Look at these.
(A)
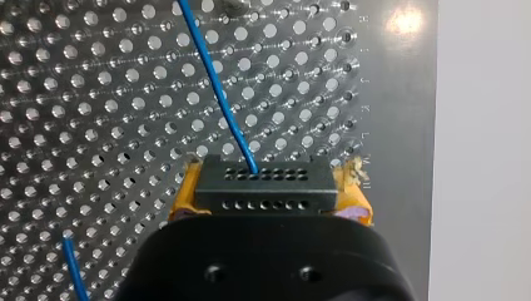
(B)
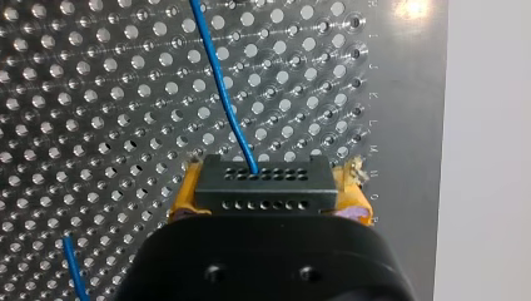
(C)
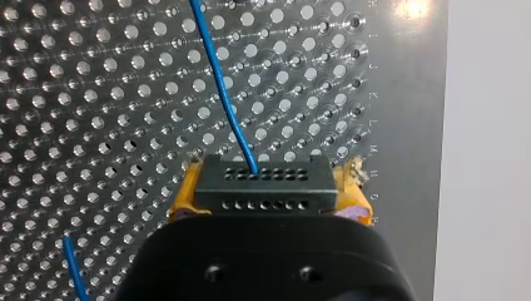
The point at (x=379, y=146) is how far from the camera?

28.2 cm

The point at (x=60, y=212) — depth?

31.1 cm

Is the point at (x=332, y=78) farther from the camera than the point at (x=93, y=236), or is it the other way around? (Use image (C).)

the point at (x=93, y=236)

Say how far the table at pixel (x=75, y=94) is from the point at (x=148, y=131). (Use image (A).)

5.7 cm

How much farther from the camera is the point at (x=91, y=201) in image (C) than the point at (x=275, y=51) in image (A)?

4.4 cm

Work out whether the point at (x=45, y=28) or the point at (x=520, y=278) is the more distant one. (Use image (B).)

the point at (x=520, y=278)

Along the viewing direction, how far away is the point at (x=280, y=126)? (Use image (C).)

28.0 cm

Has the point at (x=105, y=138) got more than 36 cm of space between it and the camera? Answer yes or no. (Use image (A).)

no

